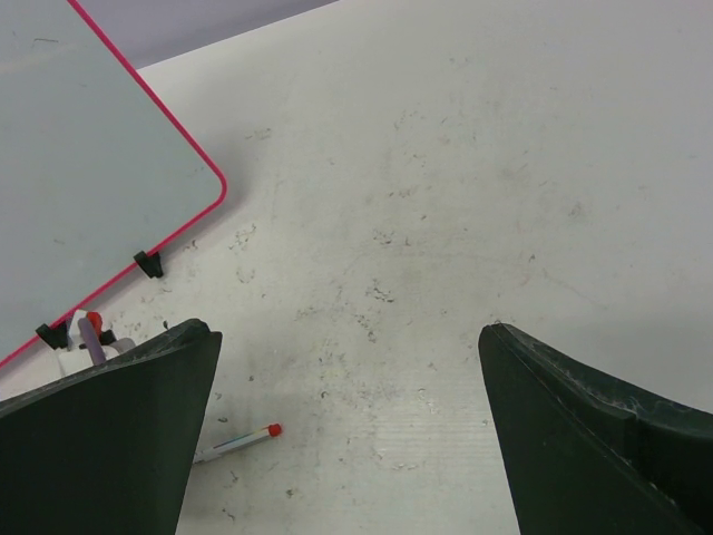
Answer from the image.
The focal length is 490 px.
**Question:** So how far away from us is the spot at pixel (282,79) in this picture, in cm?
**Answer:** About 61.7cm from the camera.

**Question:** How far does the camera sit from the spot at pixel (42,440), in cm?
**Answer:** The depth is 6.5cm.

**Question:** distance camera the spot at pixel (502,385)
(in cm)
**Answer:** Looks like 12.5cm.

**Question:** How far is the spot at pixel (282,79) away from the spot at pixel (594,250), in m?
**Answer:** ~0.432m

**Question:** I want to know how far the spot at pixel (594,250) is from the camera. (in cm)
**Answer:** 38.3cm from the camera.

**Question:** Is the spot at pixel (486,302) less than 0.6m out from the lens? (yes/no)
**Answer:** yes

